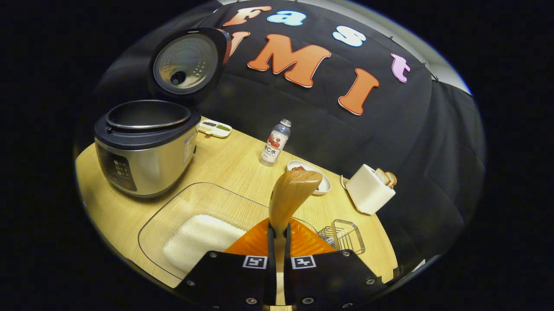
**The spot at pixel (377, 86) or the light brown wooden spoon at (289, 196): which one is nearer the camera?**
The light brown wooden spoon at (289, 196).

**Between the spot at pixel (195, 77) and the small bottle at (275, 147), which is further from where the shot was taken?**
The small bottle at (275, 147).

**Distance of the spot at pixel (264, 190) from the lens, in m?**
0.374 m.

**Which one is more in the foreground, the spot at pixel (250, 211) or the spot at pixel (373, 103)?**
The spot at pixel (250, 211).

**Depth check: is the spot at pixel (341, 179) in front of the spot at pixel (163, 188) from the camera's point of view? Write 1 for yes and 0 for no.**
0

